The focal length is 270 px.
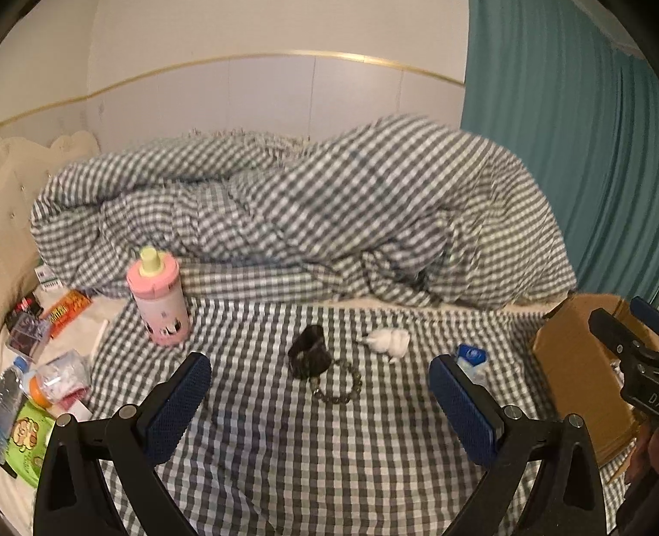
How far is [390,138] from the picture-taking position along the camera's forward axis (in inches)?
14.53

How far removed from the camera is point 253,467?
23.1 centimetres

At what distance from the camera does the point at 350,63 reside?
0.93 metres

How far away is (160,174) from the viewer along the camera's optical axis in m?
0.40

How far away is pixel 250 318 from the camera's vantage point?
0.44 m

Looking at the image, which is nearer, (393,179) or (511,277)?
(393,179)

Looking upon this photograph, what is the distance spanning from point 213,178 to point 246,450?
0.48 m

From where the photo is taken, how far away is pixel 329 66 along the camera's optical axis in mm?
935

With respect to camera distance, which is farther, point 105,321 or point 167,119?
point 167,119

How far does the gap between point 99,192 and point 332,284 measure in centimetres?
48.5

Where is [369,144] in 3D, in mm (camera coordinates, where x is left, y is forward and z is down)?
(-62, 368, -187)

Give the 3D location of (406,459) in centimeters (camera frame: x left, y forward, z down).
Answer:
(-9.6, 25.2, 23.0)

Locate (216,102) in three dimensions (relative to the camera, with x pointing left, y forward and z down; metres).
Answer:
(0.515, 0.986, -0.783)

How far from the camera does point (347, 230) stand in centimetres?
42.8

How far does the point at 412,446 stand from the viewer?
268 mm

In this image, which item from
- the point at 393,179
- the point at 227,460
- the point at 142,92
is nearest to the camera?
the point at 227,460

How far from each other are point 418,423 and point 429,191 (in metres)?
0.34

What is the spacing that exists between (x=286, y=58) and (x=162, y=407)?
129.2cm

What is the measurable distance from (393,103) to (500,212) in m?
0.88

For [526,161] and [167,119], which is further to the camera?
[526,161]

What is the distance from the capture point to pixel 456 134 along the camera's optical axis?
0.41 meters

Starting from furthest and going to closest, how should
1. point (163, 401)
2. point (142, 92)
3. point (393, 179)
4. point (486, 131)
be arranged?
1. point (486, 131)
2. point (142, 92)
3. point (393, 179)
4. point (163, 401)

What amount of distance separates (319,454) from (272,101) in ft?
4.12
